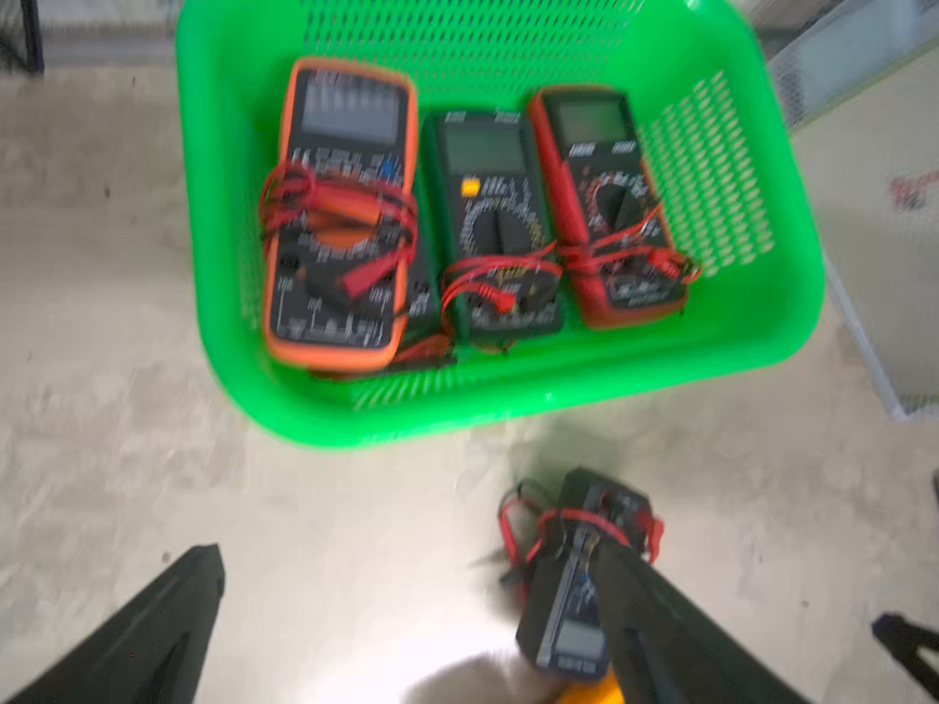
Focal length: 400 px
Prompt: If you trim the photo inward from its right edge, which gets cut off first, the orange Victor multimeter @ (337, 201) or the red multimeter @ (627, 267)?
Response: the red multimeter

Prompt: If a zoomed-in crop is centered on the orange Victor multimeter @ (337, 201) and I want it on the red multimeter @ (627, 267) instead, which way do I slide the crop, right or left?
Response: right

